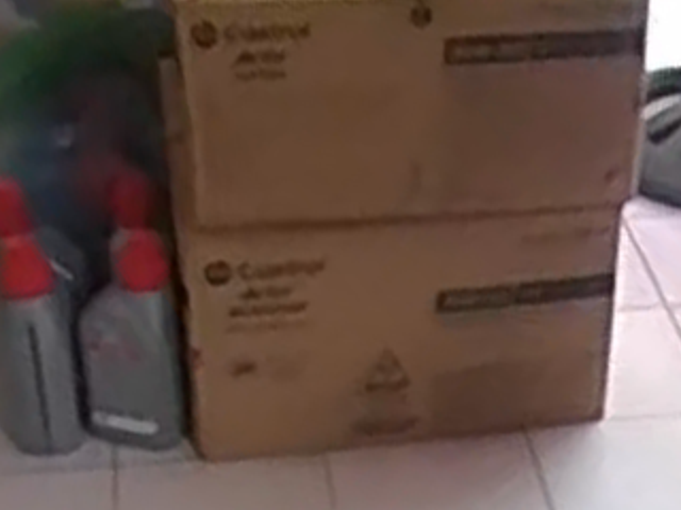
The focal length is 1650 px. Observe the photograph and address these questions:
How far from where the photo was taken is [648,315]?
1.816 m

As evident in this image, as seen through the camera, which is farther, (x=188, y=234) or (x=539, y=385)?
(x=539, y=385)

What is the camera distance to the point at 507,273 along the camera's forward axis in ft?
5.181

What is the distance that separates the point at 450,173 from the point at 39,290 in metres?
0.388

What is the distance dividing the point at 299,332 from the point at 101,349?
183mm

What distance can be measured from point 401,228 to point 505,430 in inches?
10.71

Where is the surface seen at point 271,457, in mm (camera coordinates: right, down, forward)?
(-68, 199, 1617)

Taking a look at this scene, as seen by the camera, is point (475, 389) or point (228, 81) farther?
point (475, 389)

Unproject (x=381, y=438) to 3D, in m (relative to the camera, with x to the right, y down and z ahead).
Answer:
(0.041, 0.184, 1.641)

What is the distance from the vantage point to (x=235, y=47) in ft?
4.631

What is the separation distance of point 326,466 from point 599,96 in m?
0.447

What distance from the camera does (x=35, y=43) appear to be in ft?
6.876

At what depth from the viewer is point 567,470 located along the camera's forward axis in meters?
1.620

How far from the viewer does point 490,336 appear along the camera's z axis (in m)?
1.617

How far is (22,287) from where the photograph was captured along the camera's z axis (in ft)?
4.998

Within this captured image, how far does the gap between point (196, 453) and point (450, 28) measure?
0.494 meters

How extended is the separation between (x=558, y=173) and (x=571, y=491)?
12.30 inches

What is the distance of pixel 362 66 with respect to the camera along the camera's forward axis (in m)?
1.438

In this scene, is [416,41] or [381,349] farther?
[381,349]

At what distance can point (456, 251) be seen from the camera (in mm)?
1559

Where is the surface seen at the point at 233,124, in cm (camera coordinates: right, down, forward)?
(-9.2, -11.2, 143.8)
